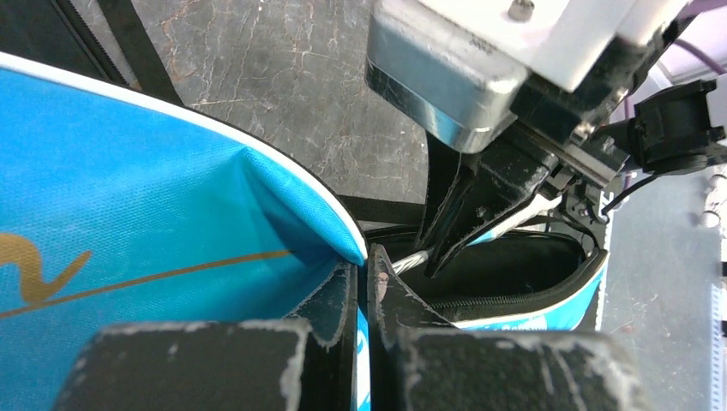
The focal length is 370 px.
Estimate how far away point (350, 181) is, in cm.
30.1
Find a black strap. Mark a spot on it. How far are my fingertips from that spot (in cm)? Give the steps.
Where the fingertips would meet: pixel (364, 253), depth ≈ 14.9 cm
Black strap: pixel (132, 40), depth ≈ 23.1 cm
Forward = object depth − fingertip depth = 23.1 − 14.9 = 8.2 cm
Right of the fingertips ≈ -14.7 cm
Down from the fingertips ≈ -12.3 cm
Total distance = √(forward² + right² + down²) = √(8.2² + (-14.7)² + (-12.3)²) = 20.8 cm
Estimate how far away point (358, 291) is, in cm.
10.4
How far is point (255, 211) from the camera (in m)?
0.15
